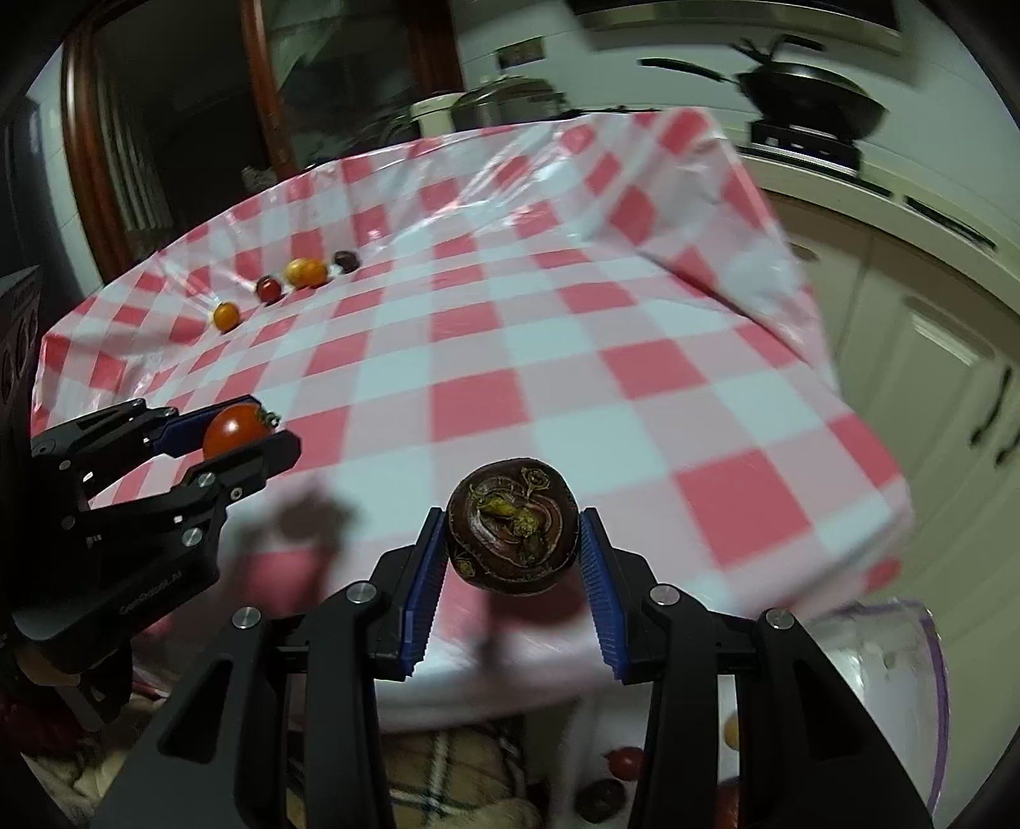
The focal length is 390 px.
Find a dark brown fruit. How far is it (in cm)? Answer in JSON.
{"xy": [511, 516], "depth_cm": 10.5}
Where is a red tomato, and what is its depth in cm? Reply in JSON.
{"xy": [239, 424], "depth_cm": 11.9}
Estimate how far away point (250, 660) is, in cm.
5.0
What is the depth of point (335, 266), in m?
0.517
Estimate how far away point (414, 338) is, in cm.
30.4
